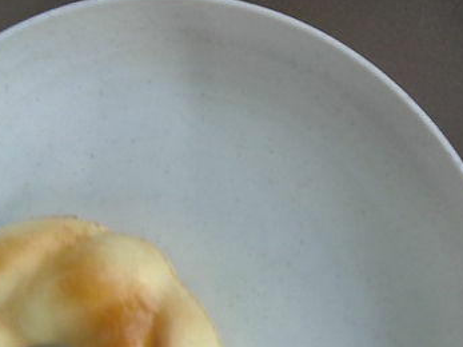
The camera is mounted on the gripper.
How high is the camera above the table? 18.8 cm.
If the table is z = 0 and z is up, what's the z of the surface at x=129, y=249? 1.5 cm.
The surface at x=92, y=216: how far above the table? 0.0 cm.
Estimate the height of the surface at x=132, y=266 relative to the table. 1.9 cm.
